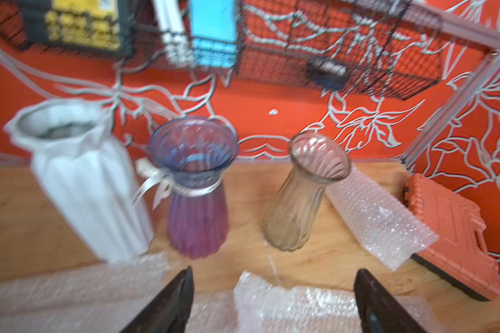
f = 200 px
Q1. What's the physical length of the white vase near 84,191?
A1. Approx. 23.6 centimetres

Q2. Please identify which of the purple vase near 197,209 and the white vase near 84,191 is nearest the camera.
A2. The white vase

